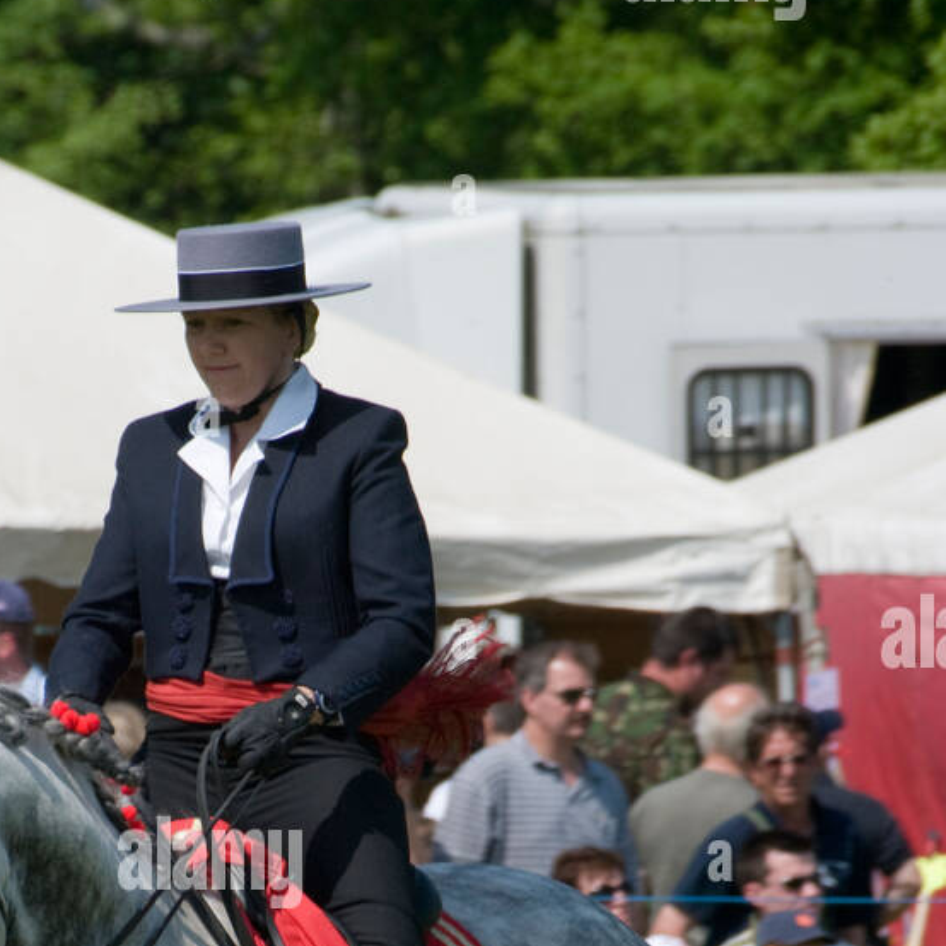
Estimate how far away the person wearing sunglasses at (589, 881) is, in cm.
1245.3
